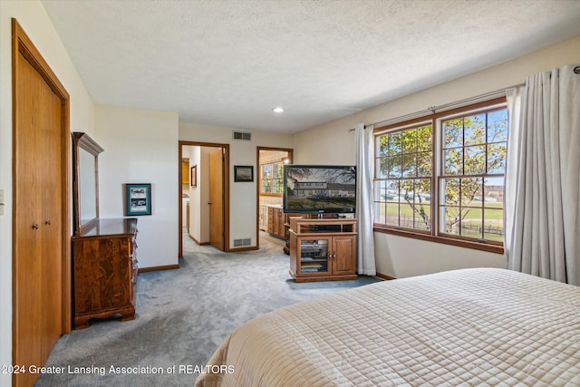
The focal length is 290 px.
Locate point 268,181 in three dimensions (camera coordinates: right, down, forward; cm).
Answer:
(-62, -34, 830)

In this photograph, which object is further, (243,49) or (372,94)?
(372,94)

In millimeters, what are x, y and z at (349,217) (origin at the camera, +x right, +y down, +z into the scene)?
(914, 377, 4395)

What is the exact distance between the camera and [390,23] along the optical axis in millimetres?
2018

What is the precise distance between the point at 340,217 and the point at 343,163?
98cm

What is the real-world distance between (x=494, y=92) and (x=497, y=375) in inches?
107

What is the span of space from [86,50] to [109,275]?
198 centimetres

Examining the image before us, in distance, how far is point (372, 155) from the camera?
13.4 feet

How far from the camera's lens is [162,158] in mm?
4402

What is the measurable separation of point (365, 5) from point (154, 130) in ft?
11.7

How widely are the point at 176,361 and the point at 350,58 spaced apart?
9.28 feet

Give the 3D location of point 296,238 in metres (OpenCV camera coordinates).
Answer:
(0.09, 0.63, 3.95)

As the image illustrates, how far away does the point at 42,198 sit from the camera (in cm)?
192

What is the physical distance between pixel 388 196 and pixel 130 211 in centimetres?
373

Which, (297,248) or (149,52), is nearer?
(149,52)

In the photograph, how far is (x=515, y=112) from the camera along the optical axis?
252cm

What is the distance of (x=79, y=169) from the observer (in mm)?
2758

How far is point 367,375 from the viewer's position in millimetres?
839

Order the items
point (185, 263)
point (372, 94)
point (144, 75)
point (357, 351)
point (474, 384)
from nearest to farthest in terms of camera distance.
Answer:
1. point (474, 384)
2. point (357, 351)
3. point (144, 75)
4. point (372, 94)
5. point (185, 263)

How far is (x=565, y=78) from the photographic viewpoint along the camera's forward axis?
2170 mm

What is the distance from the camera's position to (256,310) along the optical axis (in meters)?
2.94

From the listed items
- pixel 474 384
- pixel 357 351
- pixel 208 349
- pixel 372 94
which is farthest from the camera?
pixel 372 94
